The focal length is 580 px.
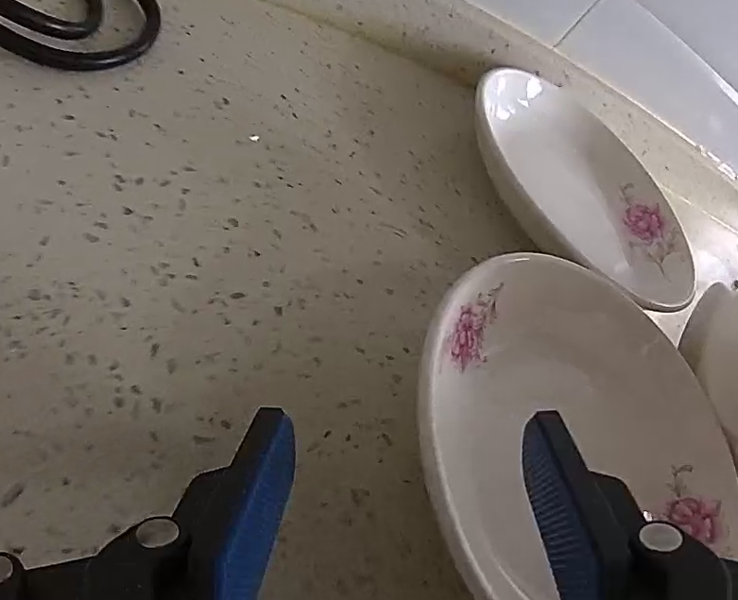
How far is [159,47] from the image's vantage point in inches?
6.67

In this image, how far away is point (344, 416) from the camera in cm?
13.5

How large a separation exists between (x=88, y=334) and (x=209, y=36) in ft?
0.408

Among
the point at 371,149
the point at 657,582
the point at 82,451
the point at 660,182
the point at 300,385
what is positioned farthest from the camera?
the point at 660,182

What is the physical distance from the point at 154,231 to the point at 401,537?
0.299 feet

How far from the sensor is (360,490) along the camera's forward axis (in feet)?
0.413

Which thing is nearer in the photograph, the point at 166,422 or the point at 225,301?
the point at 166,422

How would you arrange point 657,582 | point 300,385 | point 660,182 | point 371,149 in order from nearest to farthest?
point 657,582 < point 300,385 < point 371,149 < point 660,182

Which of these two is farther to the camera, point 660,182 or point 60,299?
point 660,182

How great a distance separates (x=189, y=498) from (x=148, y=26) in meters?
0.149

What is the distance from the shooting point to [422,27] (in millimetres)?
254

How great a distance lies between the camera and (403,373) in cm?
15.1

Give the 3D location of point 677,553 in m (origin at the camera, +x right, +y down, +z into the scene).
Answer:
(0.045, 0.038, 0.072)

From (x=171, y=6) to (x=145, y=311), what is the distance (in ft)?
0.415

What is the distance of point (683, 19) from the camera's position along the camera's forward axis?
10.81 inches

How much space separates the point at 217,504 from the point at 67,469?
3.6cm

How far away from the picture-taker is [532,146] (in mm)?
265

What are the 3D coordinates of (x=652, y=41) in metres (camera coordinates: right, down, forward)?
(0.164, -0.150, 0.287)

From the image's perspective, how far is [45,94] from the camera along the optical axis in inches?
5.31

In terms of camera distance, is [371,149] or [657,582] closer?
[657,582]

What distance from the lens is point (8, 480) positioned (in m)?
0.087

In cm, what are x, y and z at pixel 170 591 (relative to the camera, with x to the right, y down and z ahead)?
(-2.6, 3.8, 6.7)

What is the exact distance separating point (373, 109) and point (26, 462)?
0.568 ft
